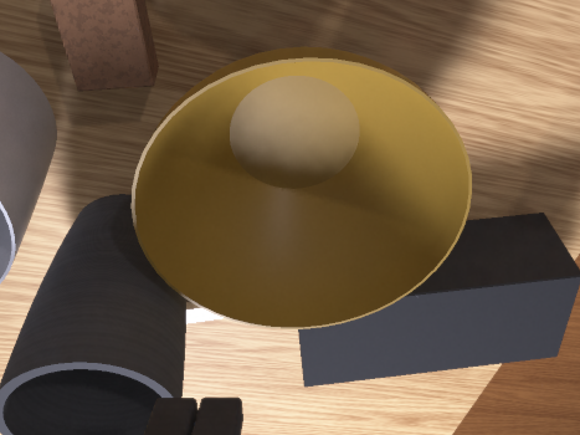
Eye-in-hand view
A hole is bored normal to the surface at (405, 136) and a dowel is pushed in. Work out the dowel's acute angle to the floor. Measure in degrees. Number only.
35
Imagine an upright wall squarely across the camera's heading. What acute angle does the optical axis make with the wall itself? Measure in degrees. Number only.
39
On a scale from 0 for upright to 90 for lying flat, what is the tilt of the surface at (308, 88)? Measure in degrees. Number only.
90
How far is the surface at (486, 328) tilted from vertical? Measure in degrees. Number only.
90
